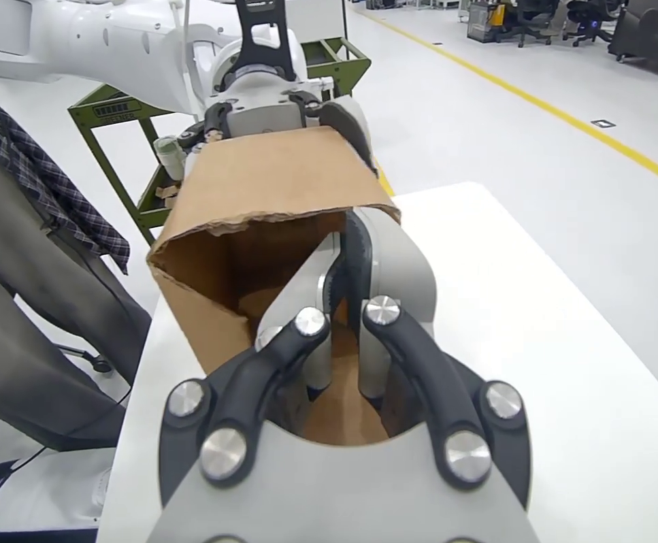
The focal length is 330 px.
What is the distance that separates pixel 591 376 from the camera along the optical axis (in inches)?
12.93

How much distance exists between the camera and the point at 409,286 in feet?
0.309

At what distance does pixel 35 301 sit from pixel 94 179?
156.7 cm

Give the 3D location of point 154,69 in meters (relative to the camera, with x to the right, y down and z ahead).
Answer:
(-0.172, -0.196, 0.302)

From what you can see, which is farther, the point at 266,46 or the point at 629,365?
the point at 629,365

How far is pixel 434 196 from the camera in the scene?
55.6 centimetres

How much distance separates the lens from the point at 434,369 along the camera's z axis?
73mm

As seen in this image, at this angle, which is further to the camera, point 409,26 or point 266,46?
point 409,26

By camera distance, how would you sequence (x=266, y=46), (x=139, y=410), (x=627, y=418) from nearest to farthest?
(x=266, y=46) < (x=627, y=418) < (x=139, y=410)

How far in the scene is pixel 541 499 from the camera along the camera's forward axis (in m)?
0.279

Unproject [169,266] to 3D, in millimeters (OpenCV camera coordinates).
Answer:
(-54, -2, 115)

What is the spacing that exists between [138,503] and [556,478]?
15.93 inches

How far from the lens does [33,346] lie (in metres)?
0.544

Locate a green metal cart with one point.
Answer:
(132, 116)

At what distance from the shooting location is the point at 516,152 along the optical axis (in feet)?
4.725

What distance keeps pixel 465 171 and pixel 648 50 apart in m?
1.715

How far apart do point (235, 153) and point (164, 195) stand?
940 mm

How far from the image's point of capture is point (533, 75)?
1.927m
